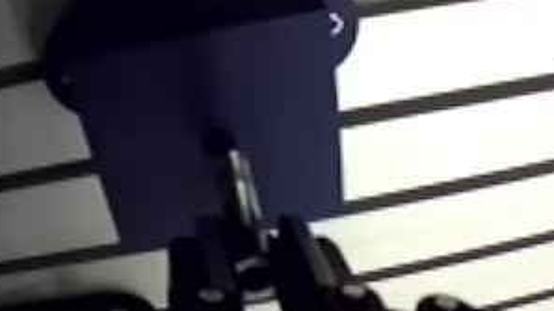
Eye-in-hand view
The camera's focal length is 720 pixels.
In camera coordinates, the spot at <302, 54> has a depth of 20 cm.
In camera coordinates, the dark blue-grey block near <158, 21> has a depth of 20 cm.
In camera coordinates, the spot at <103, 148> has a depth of 20 cm.
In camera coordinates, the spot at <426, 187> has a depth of 34 cm.
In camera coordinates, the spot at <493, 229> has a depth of 36 cm.
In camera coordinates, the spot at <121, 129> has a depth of 20 cm.
